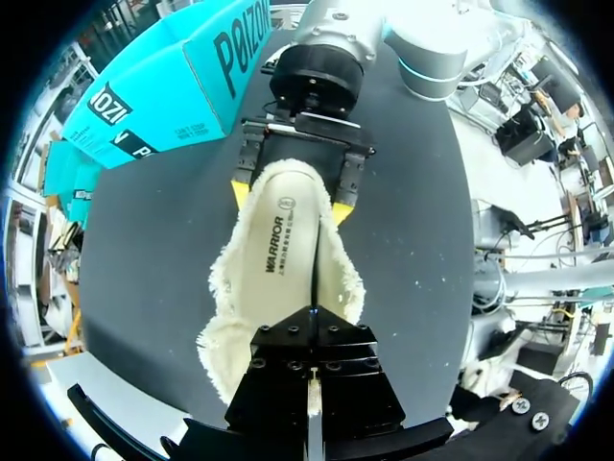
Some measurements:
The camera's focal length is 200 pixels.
From the viewpoint of this photo, the white insole seen at (x=283, y=259) is 174 mm away.
The depth of the point at (x=163, y=337) is 181 mm.
In camera coordinates, the point at (x=167, y=244) has a depth of 204 mm.
Relative to the camera, the point at (x=277, y=171) sits at a depth of 178 mm.
The distance separating the point at (x=277, y=171) and the white insole seen at (x=283, y=259) is roughly 80 mm.
The point at (x=428, y=377) is at a depth of 189 mm.
The point at (x=317, y=157) sits 231 mm from the camera.
